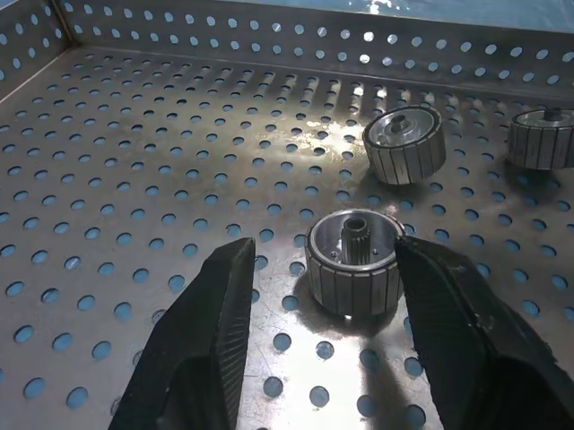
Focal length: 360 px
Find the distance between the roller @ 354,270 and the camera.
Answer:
11.2 cm
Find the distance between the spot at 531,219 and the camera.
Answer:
15.6 cm
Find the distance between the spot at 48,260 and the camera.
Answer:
14.1 cm
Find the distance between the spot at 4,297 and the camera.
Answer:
13.0 cm
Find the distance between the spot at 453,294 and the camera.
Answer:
7.2 cm
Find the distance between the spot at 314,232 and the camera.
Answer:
12.6 cm
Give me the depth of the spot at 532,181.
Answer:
17.3 cm
